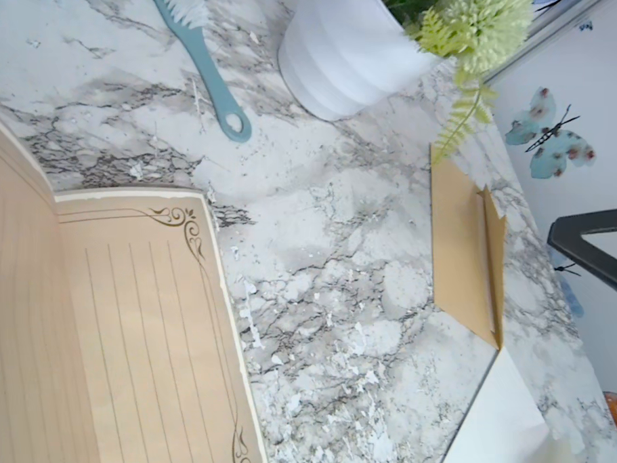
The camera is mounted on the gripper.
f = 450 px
Input: Looking at this photo, what's the depth of the surface at <97, 265>? No need to be exact. Write numbers in words.
Output: nine inches
Input: What's the depth of the surface at <282, 396> in this frame? No need to be exact. Write numbers in words.
Output: twelve inches
Input: i need the depth for the surface at <40, 162>
No need to be exact. Write numbers in words.
Output: nine inches
Input: Give me the depth of the surface at <586, 260>. No need to be exact. Write numbers in words.
Output: eleven inches
